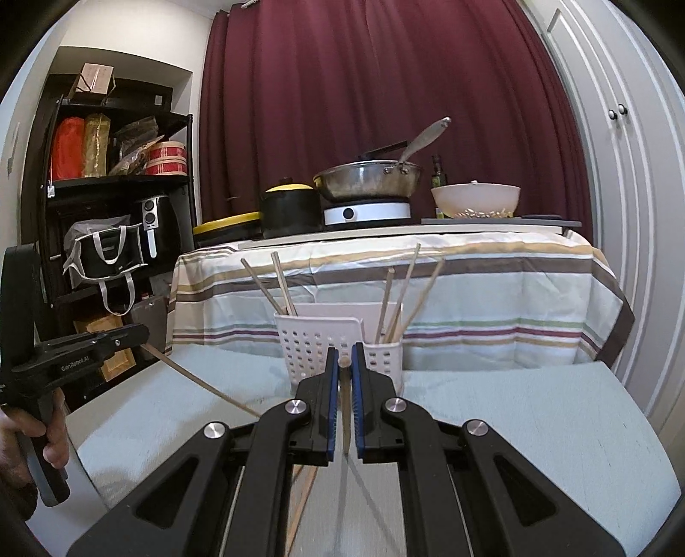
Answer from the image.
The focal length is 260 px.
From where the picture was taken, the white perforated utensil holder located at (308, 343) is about 0.370 m away.
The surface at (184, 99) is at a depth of 0.974 m.
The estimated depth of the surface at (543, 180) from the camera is 0.678 m.
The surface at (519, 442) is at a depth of 0.228 m.
